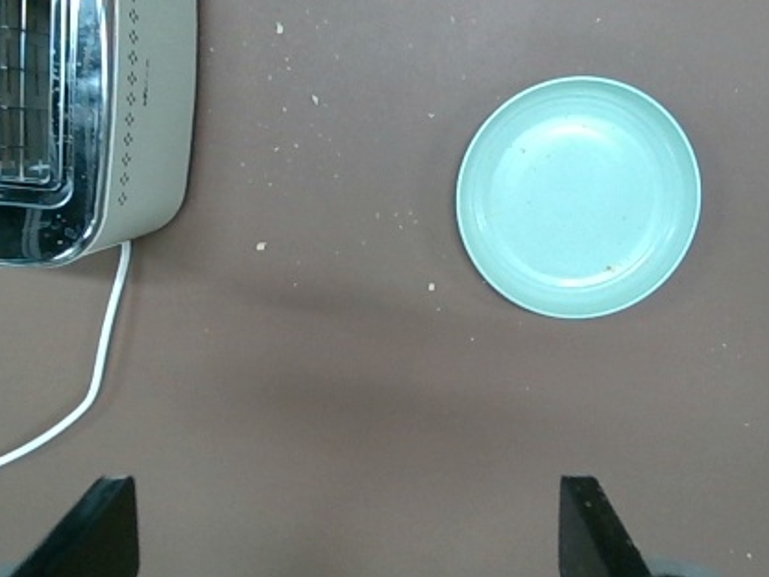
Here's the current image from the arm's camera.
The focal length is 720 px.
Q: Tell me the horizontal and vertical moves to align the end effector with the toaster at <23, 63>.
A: Left by 8.7 inches, up by 5.3 inches.
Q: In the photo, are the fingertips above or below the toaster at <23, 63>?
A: Below.
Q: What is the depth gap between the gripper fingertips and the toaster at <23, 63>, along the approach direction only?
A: 11.4 inches.
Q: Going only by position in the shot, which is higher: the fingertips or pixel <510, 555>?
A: The fingertips.
